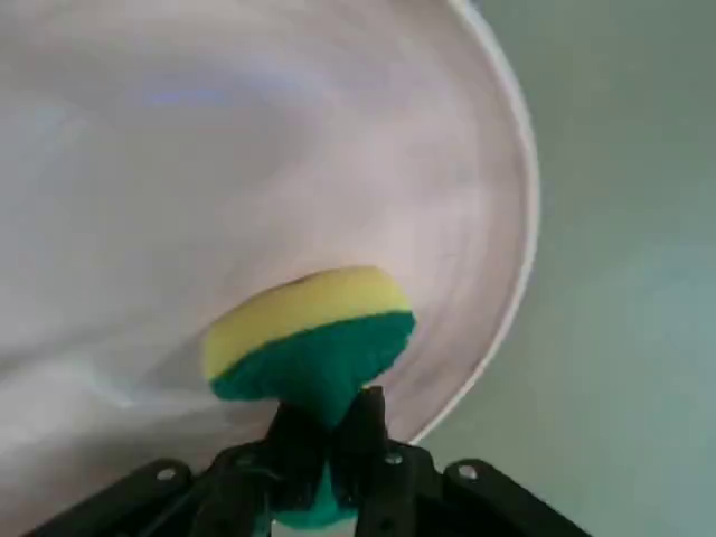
How wide must the gripper open to fit around the sponge (millimetres)? A rough figure will do. Answer: About 46 mm.
how long is the thing, the sponge
I need it in millimetres. A rough figure will do. Answer: About 68 mm.
How far from the camera would you say the sponge is (millimetres)? A rough figure will do. Answer: About 139 mm.
